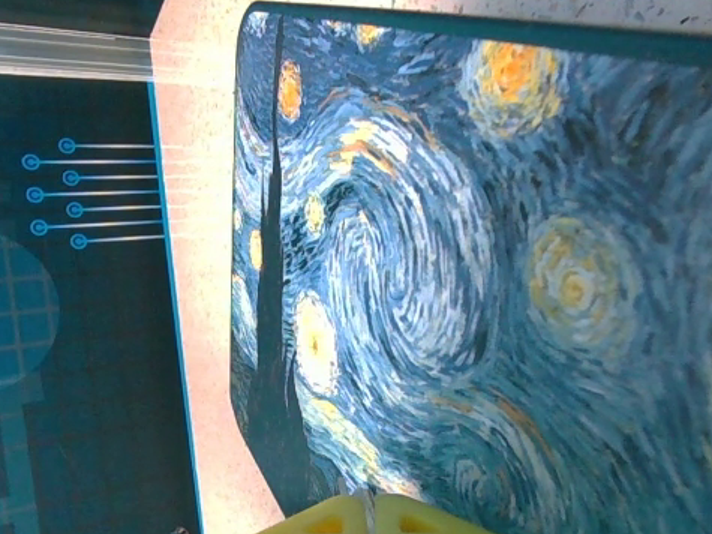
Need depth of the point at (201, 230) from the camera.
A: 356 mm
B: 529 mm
B
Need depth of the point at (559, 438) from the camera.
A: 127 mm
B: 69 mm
B
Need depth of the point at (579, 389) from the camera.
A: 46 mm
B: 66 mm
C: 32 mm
B
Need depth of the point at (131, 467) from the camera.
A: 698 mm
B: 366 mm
A
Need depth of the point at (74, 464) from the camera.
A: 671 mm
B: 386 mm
A
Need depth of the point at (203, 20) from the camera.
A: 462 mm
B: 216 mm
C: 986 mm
A
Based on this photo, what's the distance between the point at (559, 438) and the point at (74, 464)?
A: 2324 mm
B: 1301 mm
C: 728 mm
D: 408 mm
C
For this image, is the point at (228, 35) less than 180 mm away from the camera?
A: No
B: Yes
A
